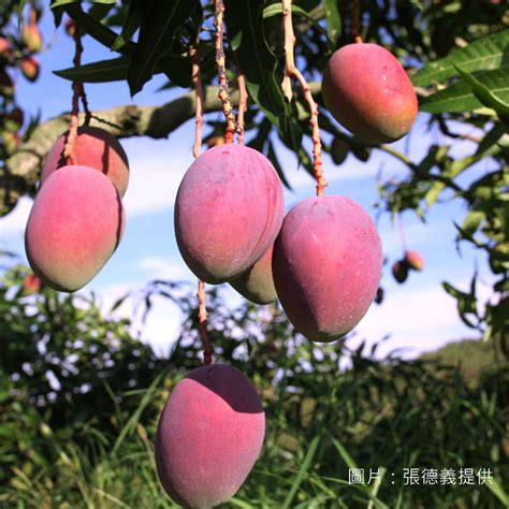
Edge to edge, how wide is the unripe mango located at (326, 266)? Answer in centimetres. Approximately 8.5 cm.
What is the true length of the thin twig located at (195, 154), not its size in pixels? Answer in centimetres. Approximately 26.4 cm.
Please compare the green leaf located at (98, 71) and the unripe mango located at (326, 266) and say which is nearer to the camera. The unripe mango.
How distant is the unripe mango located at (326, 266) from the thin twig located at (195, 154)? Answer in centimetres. Approximately 14.9 cm.
